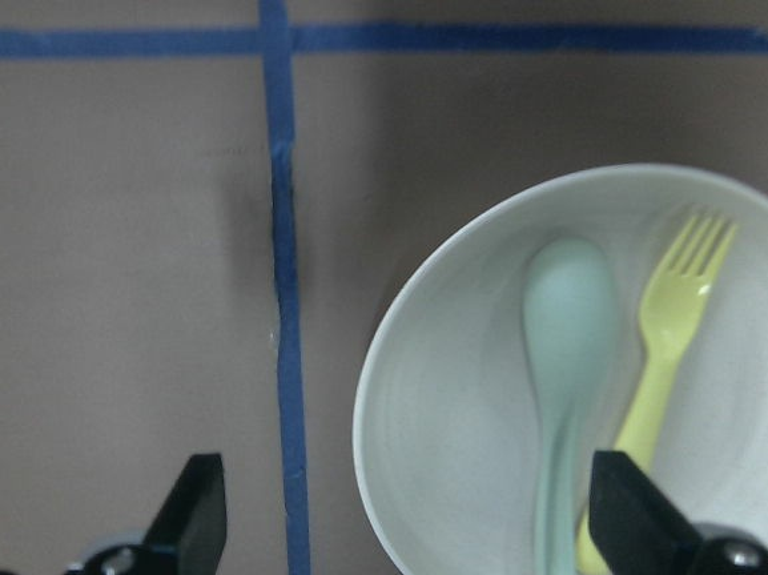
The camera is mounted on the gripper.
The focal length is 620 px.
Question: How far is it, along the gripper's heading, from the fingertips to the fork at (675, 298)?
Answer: 9.1 cm

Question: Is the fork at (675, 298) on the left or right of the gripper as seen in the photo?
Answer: right

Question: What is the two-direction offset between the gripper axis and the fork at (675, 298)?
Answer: right by 10.7 cm, then up by 2.8 cm

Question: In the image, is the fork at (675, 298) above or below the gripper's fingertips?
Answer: above

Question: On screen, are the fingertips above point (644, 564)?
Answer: yes

